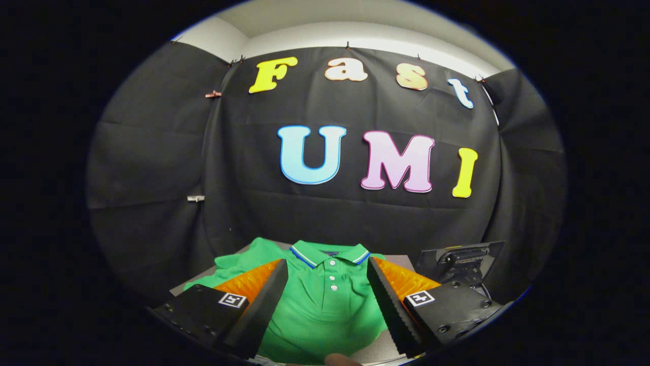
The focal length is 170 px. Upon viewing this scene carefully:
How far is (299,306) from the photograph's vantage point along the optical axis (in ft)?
0.53

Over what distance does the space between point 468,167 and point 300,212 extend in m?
0.98

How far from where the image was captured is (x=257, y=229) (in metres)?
0.89

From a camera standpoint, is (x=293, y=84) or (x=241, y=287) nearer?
(x=241, y=287)

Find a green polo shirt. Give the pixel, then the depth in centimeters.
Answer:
[325,305], 17.3 centimeters

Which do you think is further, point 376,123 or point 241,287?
point 376,123

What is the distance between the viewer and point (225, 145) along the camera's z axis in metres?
0.81

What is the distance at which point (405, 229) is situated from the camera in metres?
0.78

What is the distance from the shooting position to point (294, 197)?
826mm

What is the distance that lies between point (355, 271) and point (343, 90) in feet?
2.85

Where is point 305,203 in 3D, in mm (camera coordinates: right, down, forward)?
(-118, 76, 824)

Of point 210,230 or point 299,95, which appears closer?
point 299,95

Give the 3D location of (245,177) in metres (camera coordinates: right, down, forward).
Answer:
(-0.462, -0.077, 0.833)

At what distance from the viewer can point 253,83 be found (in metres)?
0.72

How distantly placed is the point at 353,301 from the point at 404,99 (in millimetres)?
948

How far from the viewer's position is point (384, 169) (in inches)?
29.75

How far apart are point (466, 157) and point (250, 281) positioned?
3.452 ft

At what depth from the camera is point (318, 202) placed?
2.679ft
